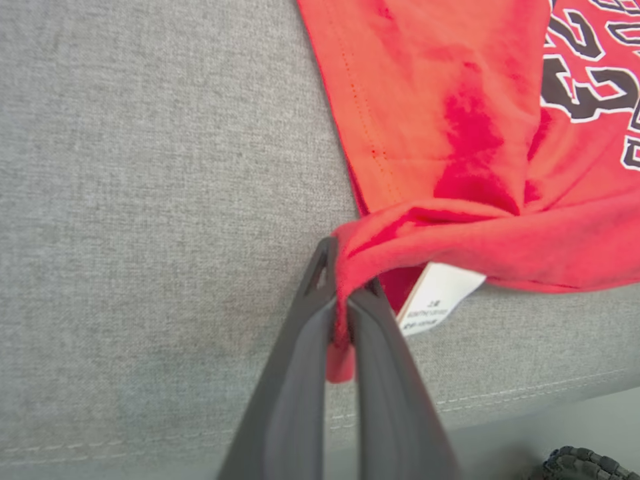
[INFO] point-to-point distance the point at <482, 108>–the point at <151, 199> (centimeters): 13.6
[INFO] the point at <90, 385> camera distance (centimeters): 10.3
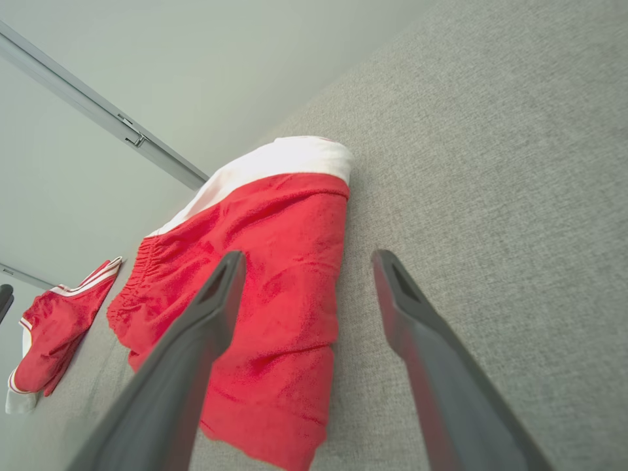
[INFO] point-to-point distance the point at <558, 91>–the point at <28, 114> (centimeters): 95.0
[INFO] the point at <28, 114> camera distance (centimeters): 68.1
